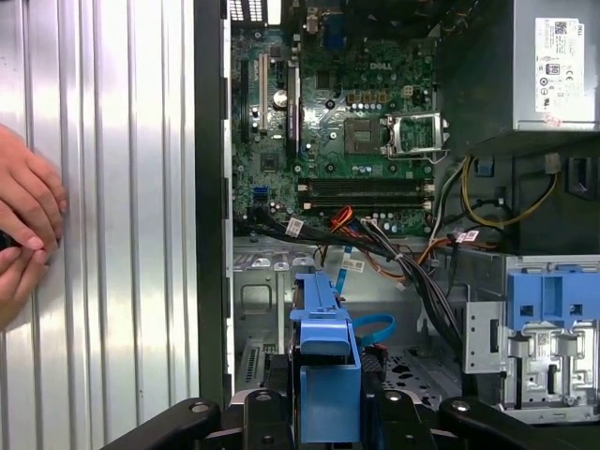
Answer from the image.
how far away is the spot at pixel (x=497, y=276) from the camera in this shot
Measure in centimeters.
Answer:
32.0
how far away is the spot at pixel (x=331, y=142) from the camera in this shot
Measure in centimeters.
Answer:
44.0
how far away is the spot at pixel (x=298, y=406) from the camera in this shot
Measure in centimeters.
Answer:
13.2
how far away is the spot at pixel (x=507, y=295) from the camera in this shot
Measure in centimeters.
Answer:
30.5
how far away is the spot at pixel (x=596, y=226) from the camera in this shot
Measure in centimeters.
Answer:
34.2
how far away is the spot at pixel (x=14, y=150) from the camera in this shot
Measure in centimeters.
Answer:
40.0
Less than 16 centimeters between the lens and the spot at pixel (x=479, y=147)? True or false?
Answer:
False
